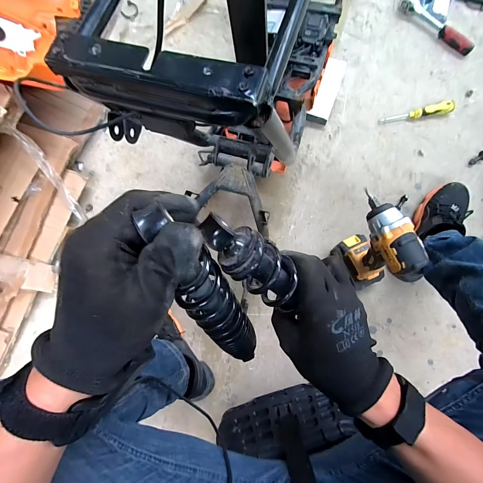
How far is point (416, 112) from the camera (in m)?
0.734
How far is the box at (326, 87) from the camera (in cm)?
75.9
